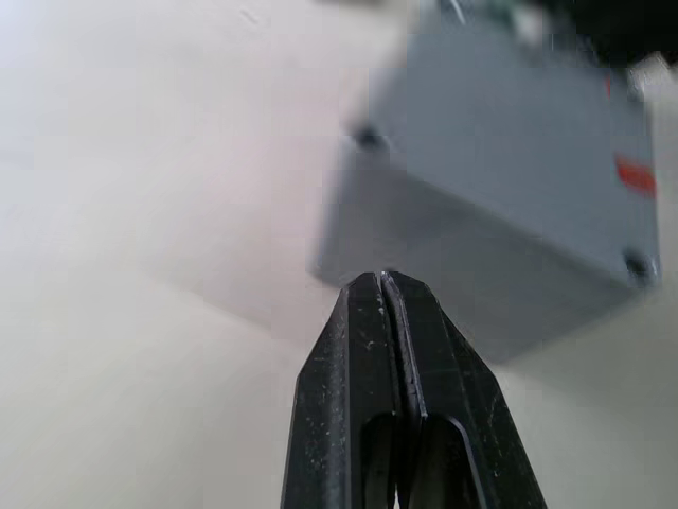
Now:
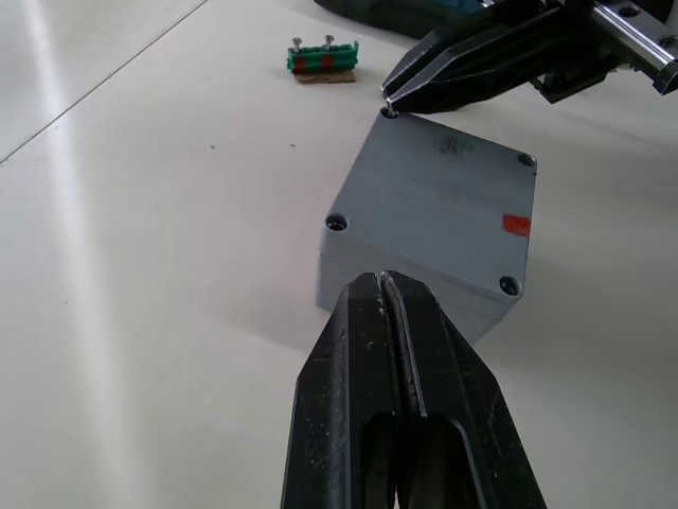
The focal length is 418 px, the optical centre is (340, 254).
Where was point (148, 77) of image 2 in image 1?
out of view
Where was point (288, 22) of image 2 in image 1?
out of view
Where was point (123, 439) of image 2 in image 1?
out of view
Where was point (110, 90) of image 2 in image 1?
out of view
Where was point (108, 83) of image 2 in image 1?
out of view
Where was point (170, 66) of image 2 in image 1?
out of view
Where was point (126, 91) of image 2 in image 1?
out of view
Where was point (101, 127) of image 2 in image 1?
out of view
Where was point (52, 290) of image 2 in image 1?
out of view
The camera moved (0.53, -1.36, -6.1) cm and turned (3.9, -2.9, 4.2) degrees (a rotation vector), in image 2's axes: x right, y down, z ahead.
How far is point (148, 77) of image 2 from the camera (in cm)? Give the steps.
Same point in image 1: out of view, so can't triangulate
Depth ≈ 26.9 cm
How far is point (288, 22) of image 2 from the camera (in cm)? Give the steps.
Same point in image 1: out of view, so can't triangulate
Depth ≈ 32.1 cm
